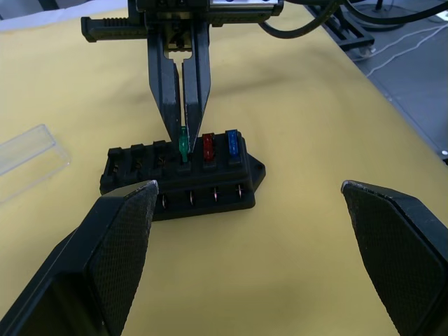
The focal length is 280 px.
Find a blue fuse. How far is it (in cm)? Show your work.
Location: (231, 133)
Edges: (232, 130), (234, 157)
Apparent size = sqrt((234 - 232)**2 + (157 - 130)**2) = 27 px
Real size ~ 1.7 cm
Distance from the camera = focal length * real size / apparent size = 280 * 1.7 / 27 = 17.6 cm
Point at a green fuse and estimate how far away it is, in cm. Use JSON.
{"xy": [184, 138], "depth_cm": 17.3}
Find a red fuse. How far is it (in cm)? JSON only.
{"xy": [207, 138], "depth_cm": 17.2}
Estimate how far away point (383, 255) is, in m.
0.08
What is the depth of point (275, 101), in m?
0.24
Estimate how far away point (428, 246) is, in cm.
6.1
